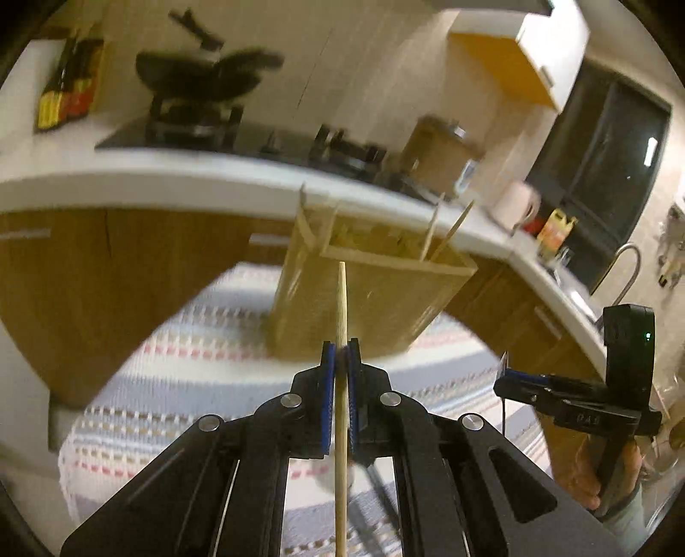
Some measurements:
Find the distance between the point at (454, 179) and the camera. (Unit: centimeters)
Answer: ~76.3 centimeters
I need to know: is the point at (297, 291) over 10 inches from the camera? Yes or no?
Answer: No
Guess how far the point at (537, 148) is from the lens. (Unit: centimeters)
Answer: ~102.5 centimeters
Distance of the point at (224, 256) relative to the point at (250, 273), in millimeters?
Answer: ~72 millimeters
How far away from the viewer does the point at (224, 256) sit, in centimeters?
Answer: ~37.6 centimeters
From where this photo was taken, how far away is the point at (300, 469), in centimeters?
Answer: ~18.5 centimeters
